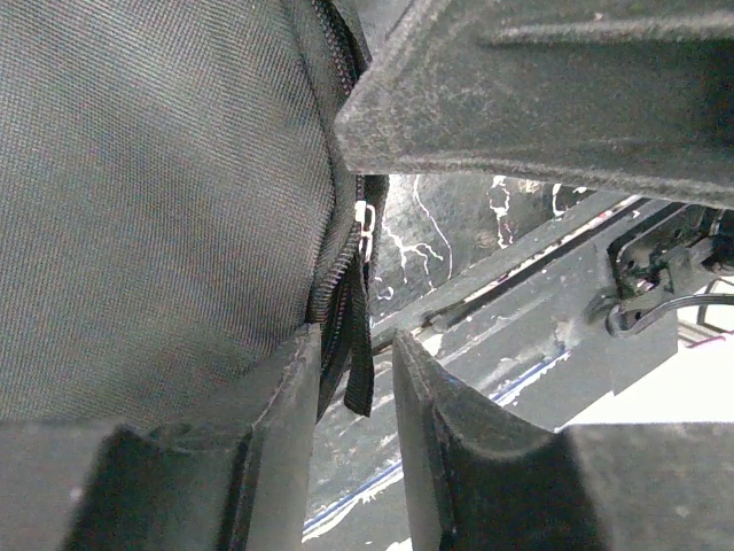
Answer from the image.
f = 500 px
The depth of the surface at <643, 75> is 7.4 cm.
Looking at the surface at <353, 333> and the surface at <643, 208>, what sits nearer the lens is the surface at <353, 333>.
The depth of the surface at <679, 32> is 6.3 cm.
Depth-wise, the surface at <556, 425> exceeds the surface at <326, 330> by 18.4 cm.
